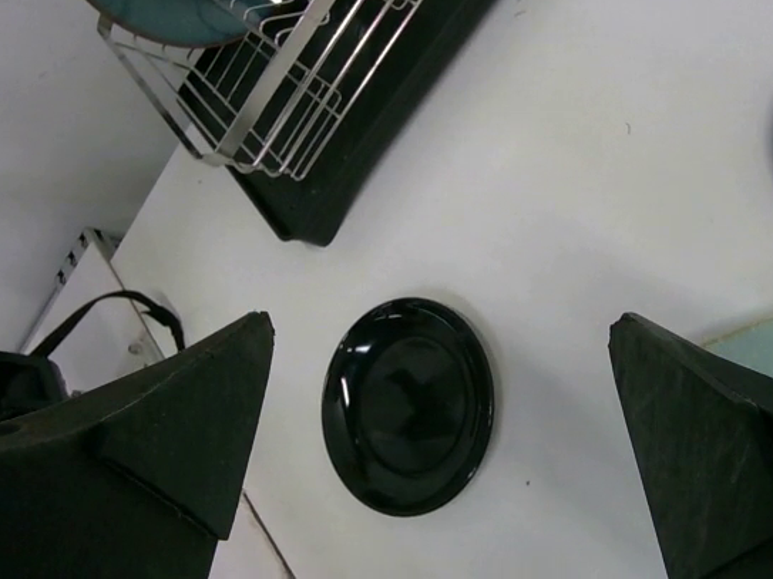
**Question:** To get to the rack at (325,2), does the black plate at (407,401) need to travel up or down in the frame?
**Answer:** Up.

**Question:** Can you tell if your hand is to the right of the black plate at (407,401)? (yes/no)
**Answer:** Yes.

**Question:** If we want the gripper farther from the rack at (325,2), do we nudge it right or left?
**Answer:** Right.

